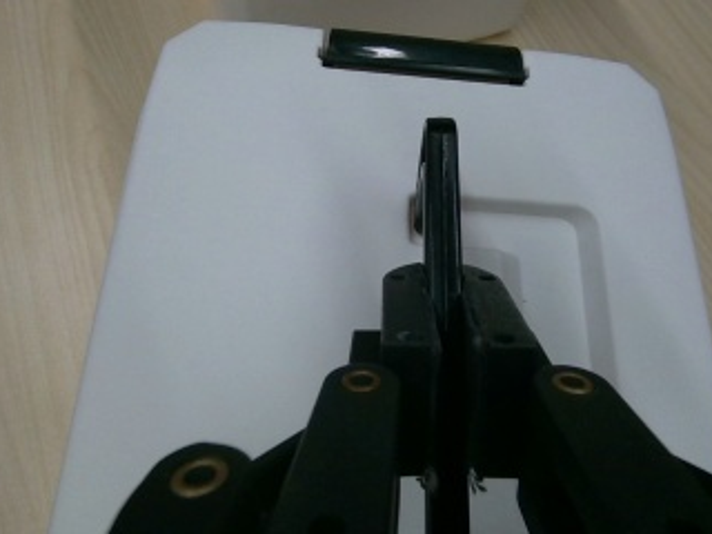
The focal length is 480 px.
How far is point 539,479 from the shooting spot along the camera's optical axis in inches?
2.65

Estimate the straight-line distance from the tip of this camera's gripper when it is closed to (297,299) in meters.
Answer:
0.030

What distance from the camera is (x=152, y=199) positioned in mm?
123

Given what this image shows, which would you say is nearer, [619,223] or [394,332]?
[394,332]

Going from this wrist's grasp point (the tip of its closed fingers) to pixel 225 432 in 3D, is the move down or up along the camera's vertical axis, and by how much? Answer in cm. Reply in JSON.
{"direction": "down", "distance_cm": 2.5}

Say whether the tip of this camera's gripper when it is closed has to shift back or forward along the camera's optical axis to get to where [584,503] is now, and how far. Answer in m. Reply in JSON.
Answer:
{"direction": "back", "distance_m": 0.060}

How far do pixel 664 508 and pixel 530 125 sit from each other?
0.120 meters

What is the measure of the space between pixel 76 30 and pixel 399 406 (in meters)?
0.267

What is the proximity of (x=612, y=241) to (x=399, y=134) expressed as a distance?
0.220 feet

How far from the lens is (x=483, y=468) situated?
0.076 meters

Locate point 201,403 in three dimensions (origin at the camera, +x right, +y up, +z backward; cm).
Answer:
(-3.2, -2.8, -10.1)

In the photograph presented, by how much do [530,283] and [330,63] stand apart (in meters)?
0.088

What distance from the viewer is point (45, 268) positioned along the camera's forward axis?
8.02 inches

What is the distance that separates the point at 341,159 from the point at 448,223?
0.145 ft

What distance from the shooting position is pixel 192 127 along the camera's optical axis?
0.134m

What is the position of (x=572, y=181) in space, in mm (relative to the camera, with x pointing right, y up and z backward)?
(63, 25, -136)

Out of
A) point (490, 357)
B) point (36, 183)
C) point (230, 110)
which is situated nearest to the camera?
point (490, 357)

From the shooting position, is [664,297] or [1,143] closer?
[664,297]

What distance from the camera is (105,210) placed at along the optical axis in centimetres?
21.4

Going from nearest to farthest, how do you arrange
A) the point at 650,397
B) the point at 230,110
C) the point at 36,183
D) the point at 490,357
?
the point at 490,357 → the point at 650,397 → the point at 230,110 → the point at 36,183

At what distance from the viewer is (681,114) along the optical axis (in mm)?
257

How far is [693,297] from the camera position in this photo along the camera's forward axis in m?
0.126

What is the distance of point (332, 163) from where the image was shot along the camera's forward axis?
0.132m

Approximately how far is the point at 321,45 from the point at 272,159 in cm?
4.6

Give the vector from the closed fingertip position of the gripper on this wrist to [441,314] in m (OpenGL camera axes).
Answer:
(0.000, -0.001, 0.018)

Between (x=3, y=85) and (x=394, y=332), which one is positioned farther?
(x=3, y=85)

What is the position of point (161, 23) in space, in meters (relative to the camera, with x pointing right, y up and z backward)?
(-0.098, 0.124, -0.251)
